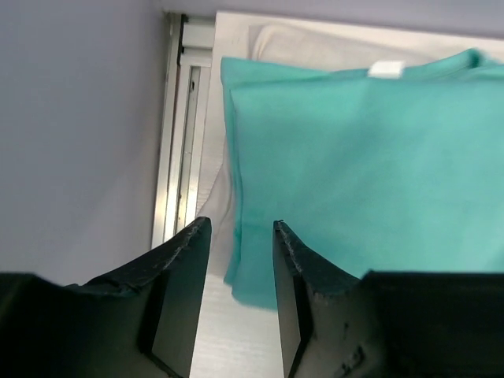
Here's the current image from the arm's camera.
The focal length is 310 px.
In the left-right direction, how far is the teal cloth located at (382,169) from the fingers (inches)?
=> right: 3.7
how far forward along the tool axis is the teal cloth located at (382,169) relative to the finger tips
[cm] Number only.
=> 6.5
